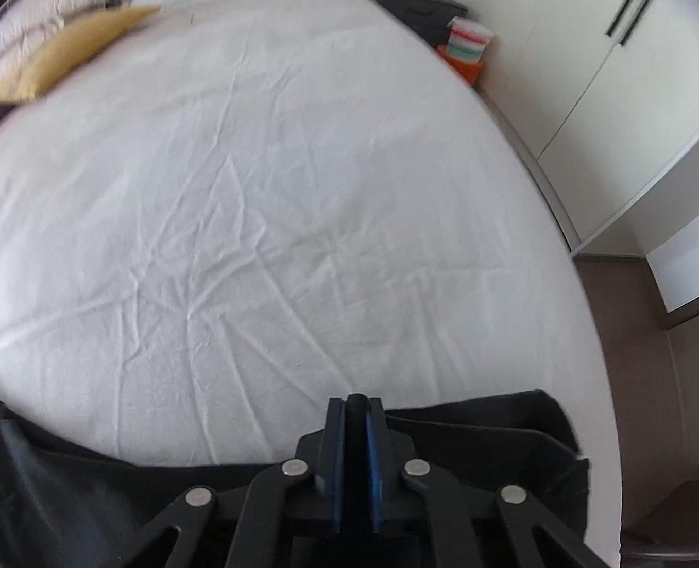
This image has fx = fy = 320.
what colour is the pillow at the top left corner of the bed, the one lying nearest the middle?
it's a mustard yellow.
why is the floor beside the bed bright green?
it's not green, it's brown.
How do point (x=186, y=414) and point (x=264, y=488) compare, which is closer to the camera? Tell me briefly.
Pretty sure it's point (x=264, y=488).
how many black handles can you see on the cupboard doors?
there are two black handles on the cupboard doors.
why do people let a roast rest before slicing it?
resting helps the meat hold on to its juices so it stays moist when you cut it.
Give me the range from the camera to point (x=279, y=114). [metres] Tell me briefly.
I'd say 0.244 metres.
Am I right that point (x=142, y=97) is closer to the camera than the sheet at (x=275, y=199), or not?
no
